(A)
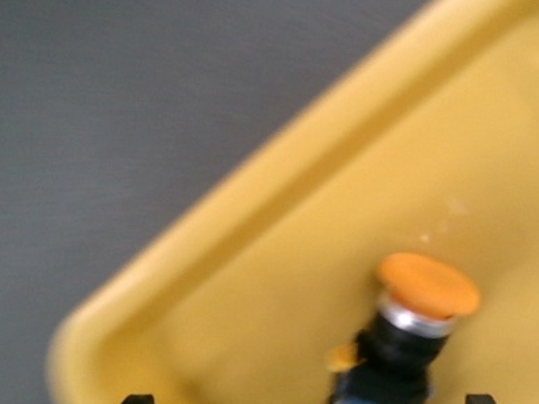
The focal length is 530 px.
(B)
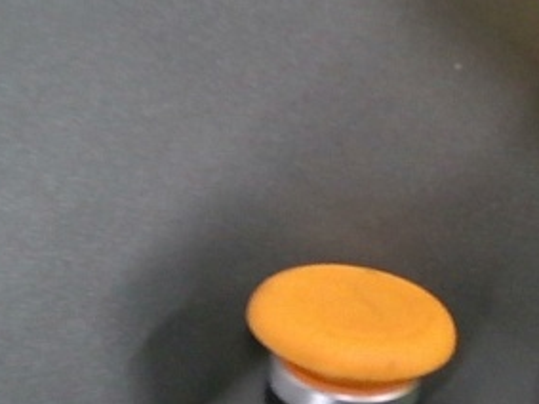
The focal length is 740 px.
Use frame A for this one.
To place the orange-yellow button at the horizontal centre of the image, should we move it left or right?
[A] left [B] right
A
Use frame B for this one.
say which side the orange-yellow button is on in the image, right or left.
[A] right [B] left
A
